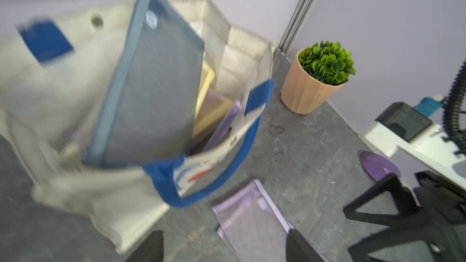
from the fingertips, is the round pale badge at (150, 19) under 20 cm away
(A) Yes (B) No
(B) No
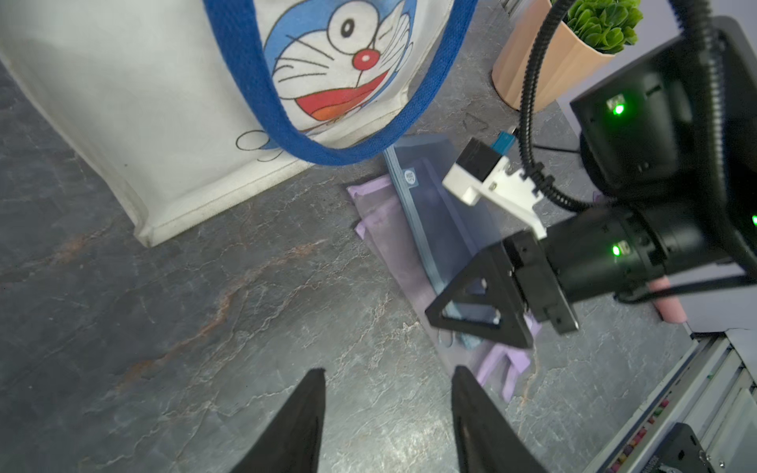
from the fingertips, is the canvas bag at (143, 102) under 12 cm away
(A) No (B) Yes
(A) No
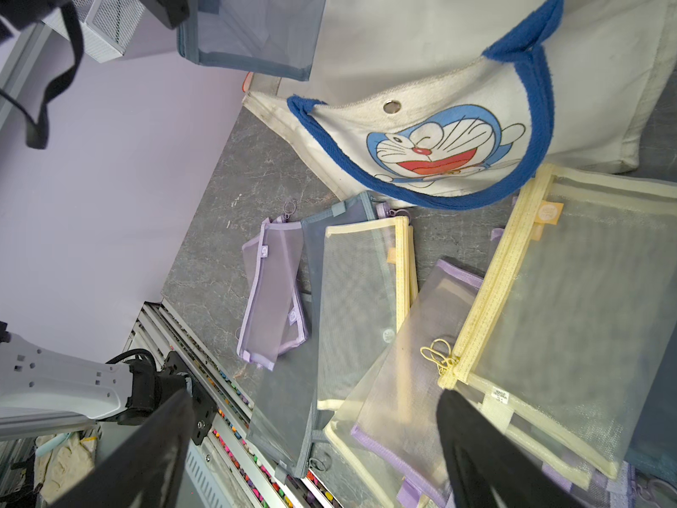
from the fingertips, is the yellow pouch at (591, 299) under 10 cm away
(A) Yes (B) No
(B) No
